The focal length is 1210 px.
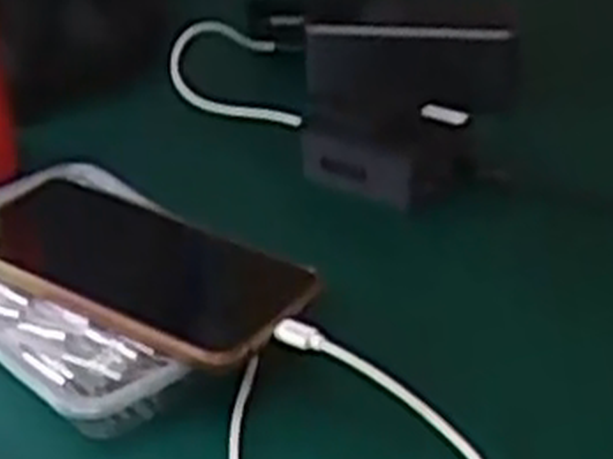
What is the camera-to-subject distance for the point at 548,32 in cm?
108.8

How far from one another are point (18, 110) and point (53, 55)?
9.7 centimetres

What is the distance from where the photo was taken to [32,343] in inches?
20.14

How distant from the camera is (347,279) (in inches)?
26.65

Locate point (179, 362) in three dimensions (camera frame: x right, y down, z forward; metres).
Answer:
(-0.052, 0.054, 0.490)

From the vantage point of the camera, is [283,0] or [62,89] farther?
[283,0]

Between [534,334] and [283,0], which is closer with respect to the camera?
[534,334]

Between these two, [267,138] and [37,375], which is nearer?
[37,375]

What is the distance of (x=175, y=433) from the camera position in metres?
0.504

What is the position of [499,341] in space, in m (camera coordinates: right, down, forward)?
(0.108, 0.063, 0.682)

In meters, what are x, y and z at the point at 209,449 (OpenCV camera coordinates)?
(-0.040, 0.092, 0.501)

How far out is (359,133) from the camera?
26.45 inches

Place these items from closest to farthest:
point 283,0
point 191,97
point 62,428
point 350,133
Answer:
point 62,428 → point 350,133 → point 191,97 → point 283,0

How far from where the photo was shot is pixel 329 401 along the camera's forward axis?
1.633 ft

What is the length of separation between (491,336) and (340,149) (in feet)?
0.442

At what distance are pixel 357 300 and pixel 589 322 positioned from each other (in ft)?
0.425

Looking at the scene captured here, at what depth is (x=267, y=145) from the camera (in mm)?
728

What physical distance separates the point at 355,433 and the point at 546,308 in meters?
0.220

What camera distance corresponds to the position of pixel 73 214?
0.607m

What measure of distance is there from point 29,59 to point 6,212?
218 mm

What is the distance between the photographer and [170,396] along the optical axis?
19.85 inches

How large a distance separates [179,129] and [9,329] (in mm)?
251

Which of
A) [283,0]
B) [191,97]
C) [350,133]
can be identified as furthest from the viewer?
[283,0]
